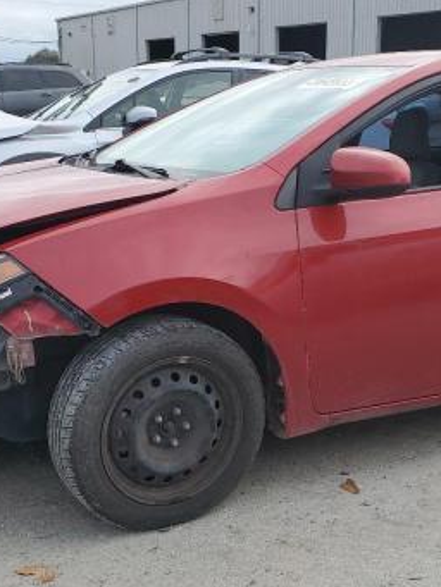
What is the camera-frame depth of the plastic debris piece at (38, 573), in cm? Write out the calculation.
Edge pixels: (16, 569), (56, 577)
Actual span across the line of sight ≈ 13.9 cm
Span in pixels = √((56 - 16)² + (577 - 569)²) = 41 px
Focal length ≈ 930 px
Distance = focal length × actual span / span in pixels = 930 × 13.9 / 41 = 315.3 cm
